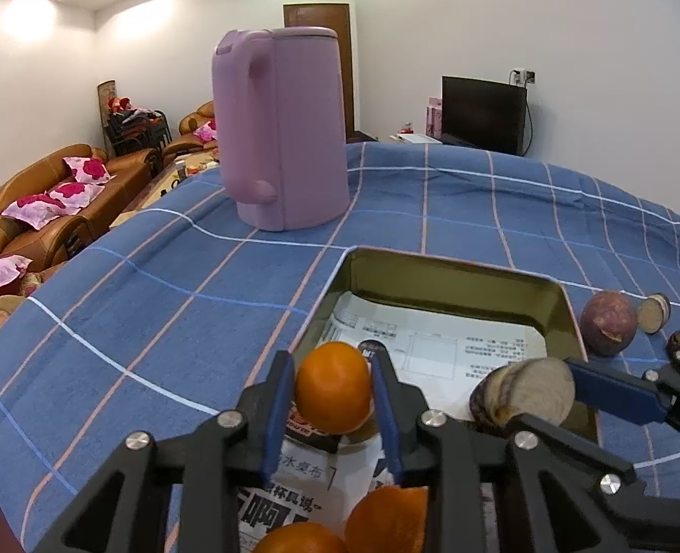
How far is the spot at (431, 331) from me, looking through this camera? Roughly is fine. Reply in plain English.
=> 0.2 meters.
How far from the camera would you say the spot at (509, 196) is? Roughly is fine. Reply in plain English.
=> About 0.4 meters from the camera.
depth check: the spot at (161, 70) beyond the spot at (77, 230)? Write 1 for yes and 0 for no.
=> 1
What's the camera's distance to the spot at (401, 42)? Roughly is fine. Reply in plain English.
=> 2.4 meters, roughly.
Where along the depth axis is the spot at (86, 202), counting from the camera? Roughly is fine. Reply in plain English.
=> I'd estimate 1.6 meters.
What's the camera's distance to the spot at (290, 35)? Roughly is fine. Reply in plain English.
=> The camera is 0.2 meters from the spot at (290, 35).
